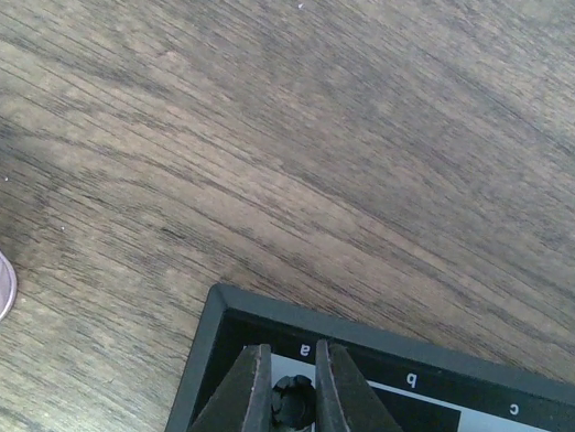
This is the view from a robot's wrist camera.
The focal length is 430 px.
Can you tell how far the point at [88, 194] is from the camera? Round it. 14 cm
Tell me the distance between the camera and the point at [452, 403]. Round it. 12 cm
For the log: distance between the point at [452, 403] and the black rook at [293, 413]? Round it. 5 cm
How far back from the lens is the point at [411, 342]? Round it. 12 cm
